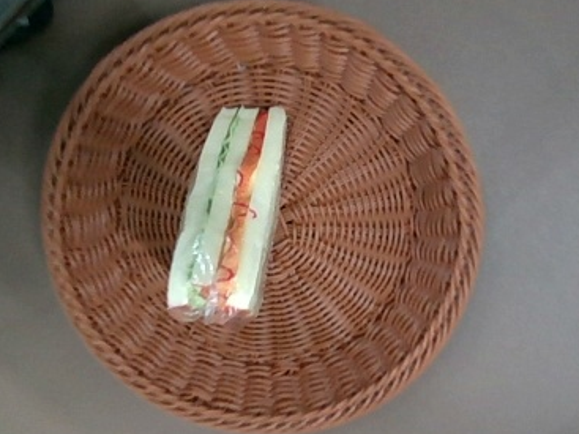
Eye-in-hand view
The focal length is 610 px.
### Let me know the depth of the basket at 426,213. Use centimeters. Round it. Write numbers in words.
Forty-two centimetres.

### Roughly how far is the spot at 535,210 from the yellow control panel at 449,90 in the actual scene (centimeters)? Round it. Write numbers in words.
Not in the image.

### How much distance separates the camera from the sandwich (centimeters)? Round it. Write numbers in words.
Thirty-seven centimetres.

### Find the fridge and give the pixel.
Not found.

